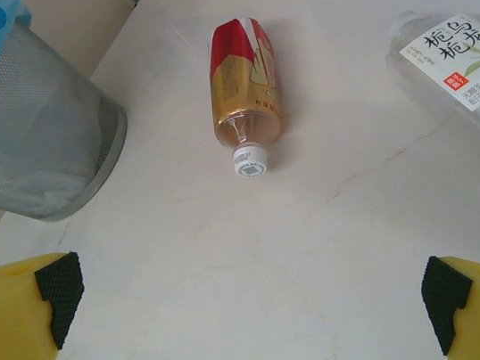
Input: Is the white label at (469, 60) found on the right side of the jaws from the camera's view? (yes/no)
Output: Yes.
Input: How far apart are the fingertips and the brown bottle (inches)? No need to be exact.
Output: Approx. 10 inches.
Input: how far do the fingers have to go forward to get to the white label at (469, 60)
In inches, please. No need to be exact.
Output: Approx. 7 inches.
